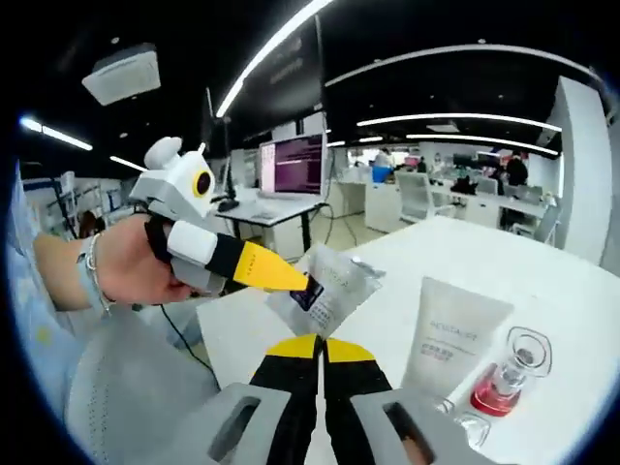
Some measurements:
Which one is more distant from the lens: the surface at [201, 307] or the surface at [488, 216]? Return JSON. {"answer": "surface at [488, 216]"}
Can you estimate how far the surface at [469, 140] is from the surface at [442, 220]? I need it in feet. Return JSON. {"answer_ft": 16.8}
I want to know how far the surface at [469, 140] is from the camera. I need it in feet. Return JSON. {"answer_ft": 12.8}
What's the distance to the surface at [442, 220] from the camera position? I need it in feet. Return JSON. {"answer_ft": 3.0}
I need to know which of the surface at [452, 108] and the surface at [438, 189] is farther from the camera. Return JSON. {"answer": "surface at [452, 108]"}
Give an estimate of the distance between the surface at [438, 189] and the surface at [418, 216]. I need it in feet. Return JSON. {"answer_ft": 2.9}
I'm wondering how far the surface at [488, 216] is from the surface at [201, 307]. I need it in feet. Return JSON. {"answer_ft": 8.1}
